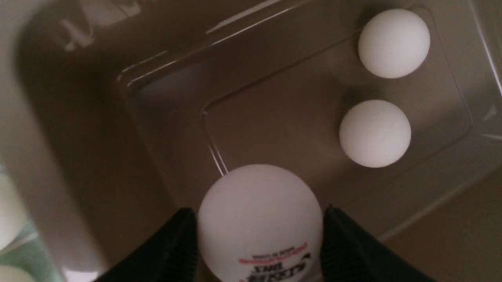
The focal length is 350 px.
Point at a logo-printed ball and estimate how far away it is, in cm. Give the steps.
Location: (258, 223)
Edge pixels: (197, 223), (322, 223)
Apparent size = 322 - 197 = 125 px
Real size ≈ 3.8 cm
Distance from the camera = focal length · real size / apparent size = 350 · 3.8 / 125 = 10.6 cm
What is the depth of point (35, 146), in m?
0.118
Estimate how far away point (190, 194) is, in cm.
20.7
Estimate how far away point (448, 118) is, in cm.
24.6
